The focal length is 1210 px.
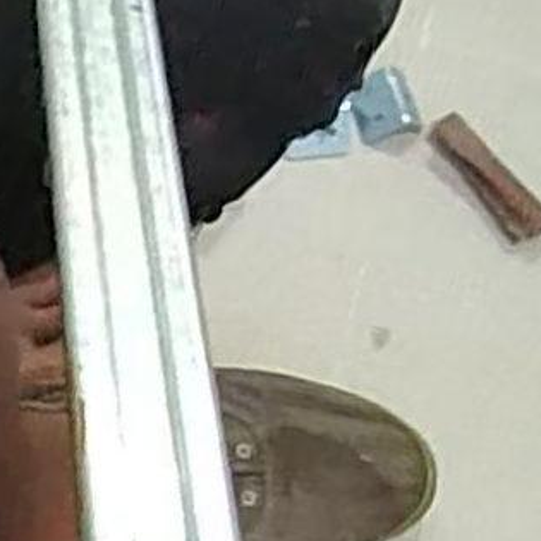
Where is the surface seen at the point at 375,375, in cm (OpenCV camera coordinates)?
(6.8, 6.8, 78.9)

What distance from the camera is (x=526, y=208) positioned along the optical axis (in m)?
0.828

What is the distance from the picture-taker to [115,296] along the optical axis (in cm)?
25.8

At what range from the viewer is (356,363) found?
30.99 inches

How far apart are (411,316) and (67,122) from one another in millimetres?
531

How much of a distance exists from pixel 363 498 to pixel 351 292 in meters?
0.139

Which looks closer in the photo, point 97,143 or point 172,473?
point 172,473

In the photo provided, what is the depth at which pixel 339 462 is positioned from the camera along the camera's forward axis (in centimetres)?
72.5

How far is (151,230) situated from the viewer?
0.884 feet

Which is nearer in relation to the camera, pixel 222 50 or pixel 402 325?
pixel 222 50

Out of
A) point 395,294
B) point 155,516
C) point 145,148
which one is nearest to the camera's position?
point 155,516

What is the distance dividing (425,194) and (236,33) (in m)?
0.409

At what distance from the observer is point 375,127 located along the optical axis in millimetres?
847

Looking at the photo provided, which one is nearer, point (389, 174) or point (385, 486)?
point (385, 486)

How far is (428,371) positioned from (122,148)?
53.7 cm

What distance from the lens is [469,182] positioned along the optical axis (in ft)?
2.748

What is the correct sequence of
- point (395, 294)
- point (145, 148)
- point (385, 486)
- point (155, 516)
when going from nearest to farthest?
point (155, 516) < point (145, 148) < point (385, 486) < point (395, 294)

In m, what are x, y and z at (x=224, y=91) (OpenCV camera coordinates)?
(-0.017, -0.066, 0.454)

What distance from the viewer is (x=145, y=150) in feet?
0.915

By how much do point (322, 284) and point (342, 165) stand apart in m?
0.088

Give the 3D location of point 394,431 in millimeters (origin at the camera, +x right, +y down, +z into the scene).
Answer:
(73, 96, 726)

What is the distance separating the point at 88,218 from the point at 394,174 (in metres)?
0.581

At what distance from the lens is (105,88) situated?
0.961 feet
